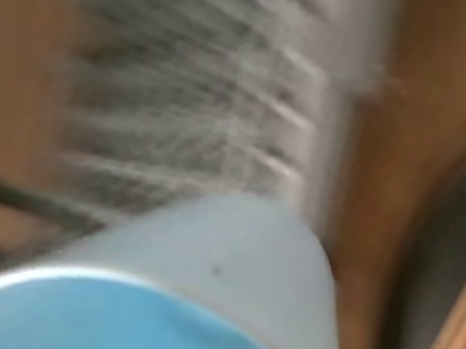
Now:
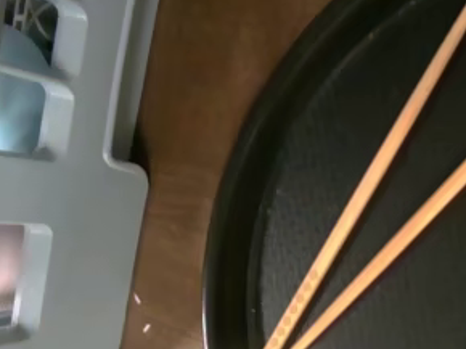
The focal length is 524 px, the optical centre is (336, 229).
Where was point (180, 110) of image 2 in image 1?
[359, 227]
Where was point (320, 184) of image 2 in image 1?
[458, 283]
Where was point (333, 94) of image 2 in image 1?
out of view
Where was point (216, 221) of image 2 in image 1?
[381, 309]
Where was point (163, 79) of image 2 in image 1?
[347, 205]
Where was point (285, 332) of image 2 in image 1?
out of view
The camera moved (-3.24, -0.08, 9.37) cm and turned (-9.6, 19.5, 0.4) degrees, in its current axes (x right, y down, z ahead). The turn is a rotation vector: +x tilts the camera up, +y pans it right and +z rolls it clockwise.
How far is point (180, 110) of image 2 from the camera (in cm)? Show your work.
Match in image 1: (359, 227)
Lens distortion: small
Corrected for the turn = (359, 227) rotated by (9.6, -19.5, -0.4) degrees = (174, 136)
Disparity in y = 136 - 110 = 26 px
Pixels from centre = 136 - 229 = -93 px
Depth = (focal length × move down - pixels from centre × move ahead) / disparity = (524 × (-0.08) - (-93) × 9.37) / 26 = (-41.92 - (-871.41)) / 26 = 829.49 / 26 = 31.9 cm
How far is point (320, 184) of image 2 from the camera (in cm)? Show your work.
Match in image 1: (458, 283)
Lens distortion: small
Corrected for the turn = (458, 283) rotated by (9.6, -19.5, -0.4) degrees = (277, 194)
Disparity in x = 277 - 320 = -43 px
Pixels from centre = 277 - 336 = -59 px
Depth = (focal length × move right - pixels from centre × move ahead) / disparity = (524 × (-3.24) - (-59) × 9.37) / (-43) = (-1697.76 - (-552.83)) / (-43) = -1144.93 / (-43) = 26.6 cm
